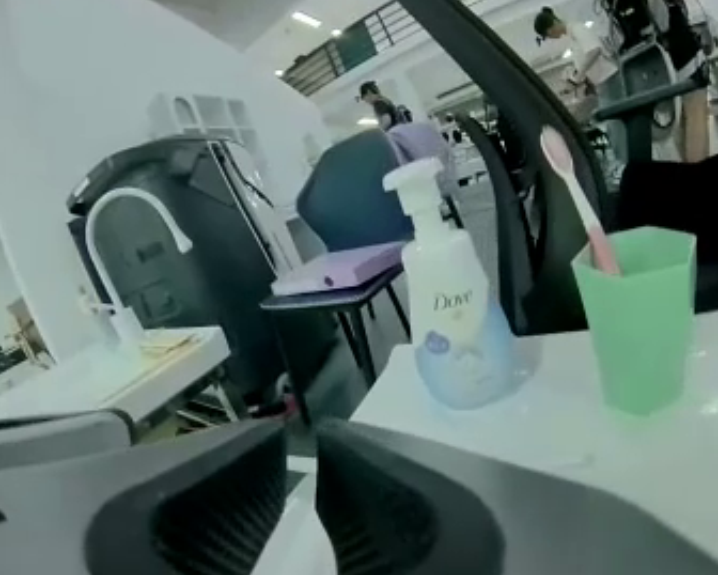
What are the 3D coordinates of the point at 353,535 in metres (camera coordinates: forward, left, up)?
(0.086, -0.001, -0.075)

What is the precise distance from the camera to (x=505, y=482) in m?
0.070

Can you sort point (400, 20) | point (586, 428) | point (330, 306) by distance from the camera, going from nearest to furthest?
point (586, 428)
point (330, 306)
point (400, 20)

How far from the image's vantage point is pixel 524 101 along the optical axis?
0.260 meters

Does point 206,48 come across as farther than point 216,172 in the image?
Yes

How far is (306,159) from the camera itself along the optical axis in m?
3.491

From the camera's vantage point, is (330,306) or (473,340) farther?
(330,306)

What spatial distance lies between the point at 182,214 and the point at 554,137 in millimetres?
959

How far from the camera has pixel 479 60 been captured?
0.852 ft

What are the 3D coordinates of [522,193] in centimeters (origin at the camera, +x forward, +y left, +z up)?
(42.0, -22.8, 12.5)

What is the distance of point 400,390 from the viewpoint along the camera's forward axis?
0.267 m

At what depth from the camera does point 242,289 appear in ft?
3.355

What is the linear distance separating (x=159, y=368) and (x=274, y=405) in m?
0.652

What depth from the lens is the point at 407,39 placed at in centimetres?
461.5

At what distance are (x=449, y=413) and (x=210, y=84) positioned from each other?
11.035ft

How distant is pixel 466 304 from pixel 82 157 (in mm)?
2309

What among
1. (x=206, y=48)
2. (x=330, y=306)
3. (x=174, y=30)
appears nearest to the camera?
(x=330, y=306)

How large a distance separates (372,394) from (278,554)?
0.475ft

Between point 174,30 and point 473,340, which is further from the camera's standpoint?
point 174,30

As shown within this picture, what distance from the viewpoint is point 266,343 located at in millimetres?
1074

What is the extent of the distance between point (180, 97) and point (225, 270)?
1945 mm

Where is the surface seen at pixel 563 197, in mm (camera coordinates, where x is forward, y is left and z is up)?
(285, -198, 82)

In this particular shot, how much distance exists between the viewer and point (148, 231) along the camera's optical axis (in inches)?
33.29
